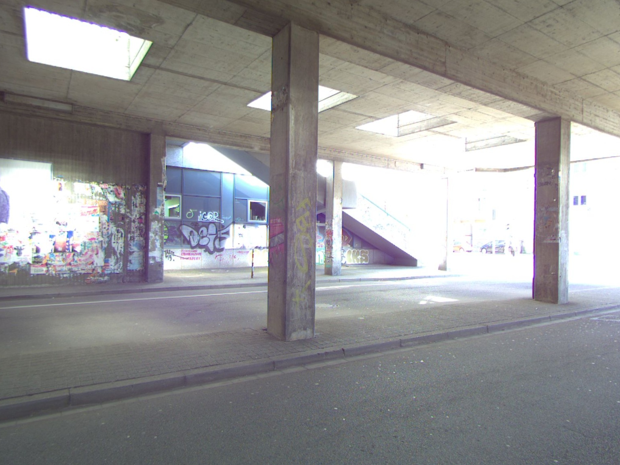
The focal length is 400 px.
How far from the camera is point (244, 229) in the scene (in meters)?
17.8

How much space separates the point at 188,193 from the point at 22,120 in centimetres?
679

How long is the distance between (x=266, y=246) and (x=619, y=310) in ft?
25.9

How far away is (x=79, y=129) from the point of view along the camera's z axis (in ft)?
36.2

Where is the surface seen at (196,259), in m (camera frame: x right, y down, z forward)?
(-4.80, 1.11, 16.54)

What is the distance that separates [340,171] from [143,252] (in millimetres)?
8816

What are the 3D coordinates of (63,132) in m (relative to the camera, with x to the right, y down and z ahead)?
(-6.94, -2.69, 10.82)

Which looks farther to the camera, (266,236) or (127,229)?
(127,229)

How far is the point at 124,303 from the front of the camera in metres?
8.37

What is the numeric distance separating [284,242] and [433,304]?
437cm

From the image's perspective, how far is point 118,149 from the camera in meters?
11.6

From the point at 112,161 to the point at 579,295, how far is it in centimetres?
1303

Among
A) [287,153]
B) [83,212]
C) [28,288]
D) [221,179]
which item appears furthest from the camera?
[221,179]

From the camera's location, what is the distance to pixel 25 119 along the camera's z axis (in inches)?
407

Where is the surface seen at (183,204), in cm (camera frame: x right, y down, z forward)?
(-527, -111, 1620)

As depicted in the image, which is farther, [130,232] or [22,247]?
[130,232]

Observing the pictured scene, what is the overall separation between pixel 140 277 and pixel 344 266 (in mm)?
9510

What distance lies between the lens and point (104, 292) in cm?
1023

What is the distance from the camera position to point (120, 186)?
11.6 metres

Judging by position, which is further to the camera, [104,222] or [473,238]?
[473,238]

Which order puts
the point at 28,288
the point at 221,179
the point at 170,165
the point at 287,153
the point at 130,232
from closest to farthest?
the point at 287,153 < the point at 28,288 < the point at 130,232 < the point at 170,165 < the point at 221,179

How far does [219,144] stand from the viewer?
13.8 m

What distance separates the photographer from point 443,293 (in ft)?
35.1
